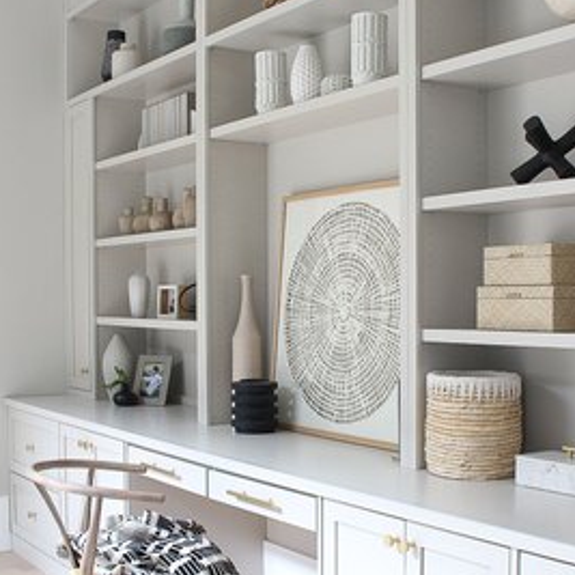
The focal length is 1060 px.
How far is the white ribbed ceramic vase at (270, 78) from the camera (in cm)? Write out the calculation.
Endpoints: (270, 50), (270, 111)
Physical size ≈ 21.3 cm
Size in the image = 111 − 50 = 61 px
Distance = focal length × physical size / size in the image = 1060 × 21.3 / 61 = 370.1 cm
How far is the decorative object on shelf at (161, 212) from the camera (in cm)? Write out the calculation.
Endpoints: (159, 196), (159, 231)
Physical size ≈ 15.4 cm
Size in the image = 231 − 196 = 35 px
Distance = focal length × physical size / size in the image = 1060 × 15.4 / 35 = 466.4 cm
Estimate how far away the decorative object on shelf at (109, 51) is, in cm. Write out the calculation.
Endpoints: (117, 28), (108, 81)
Physical size ≈ 25.1 cm
Size in the image = √((117 − 108)² + (81 − 28)²) = 54 px
Distance = focal length × physical size / size in the image = 1060 × 25.1 / 54 = 492.7 cm
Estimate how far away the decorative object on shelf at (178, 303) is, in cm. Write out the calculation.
Endpoints: (156, 301), (196, 301)
Physical size ≈ 17.5 cm
Size in the image = 196 − 156 = 40 px
Distance = focal length × physical size / size in the image = 1060 × 17.5 / 40 = 463.8 cm
